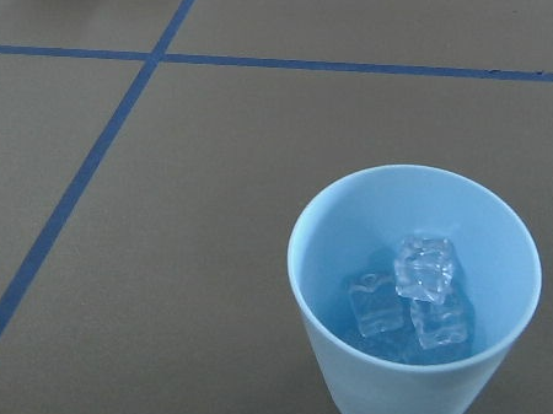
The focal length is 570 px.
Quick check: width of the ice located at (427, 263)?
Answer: Just about 2.2 cm.
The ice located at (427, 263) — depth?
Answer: Approximately 21.2 cm.
